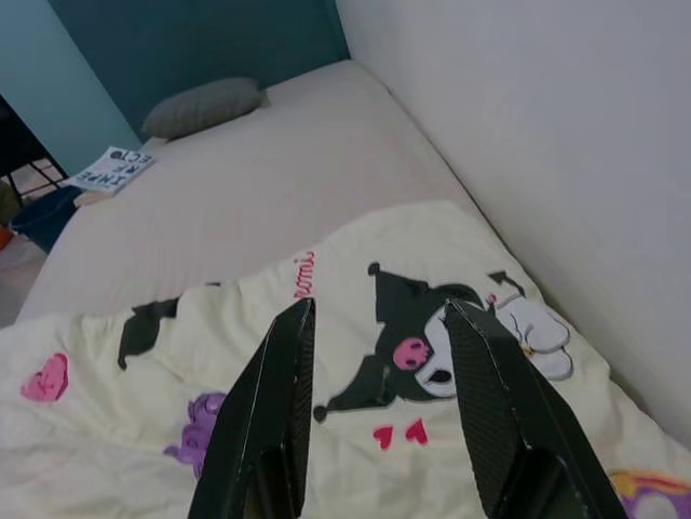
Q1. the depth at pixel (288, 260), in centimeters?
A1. around 65.2 cm

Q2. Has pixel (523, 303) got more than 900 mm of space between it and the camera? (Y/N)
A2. N

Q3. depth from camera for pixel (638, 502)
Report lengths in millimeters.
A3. around 341 mm

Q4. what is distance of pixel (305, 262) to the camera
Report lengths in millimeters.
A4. around 632 mm

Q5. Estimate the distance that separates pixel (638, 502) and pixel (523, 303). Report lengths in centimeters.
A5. around 19.7 cm

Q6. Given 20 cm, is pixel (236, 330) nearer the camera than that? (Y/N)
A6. N

